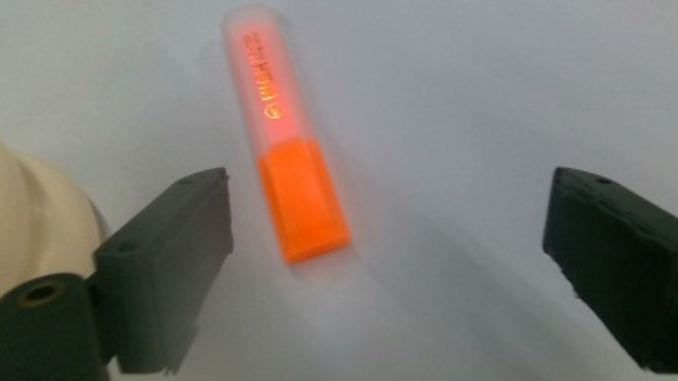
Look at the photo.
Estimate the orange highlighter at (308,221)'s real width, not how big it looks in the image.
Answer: 2.3 centimeters
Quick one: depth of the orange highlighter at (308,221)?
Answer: 13.7 centimeters
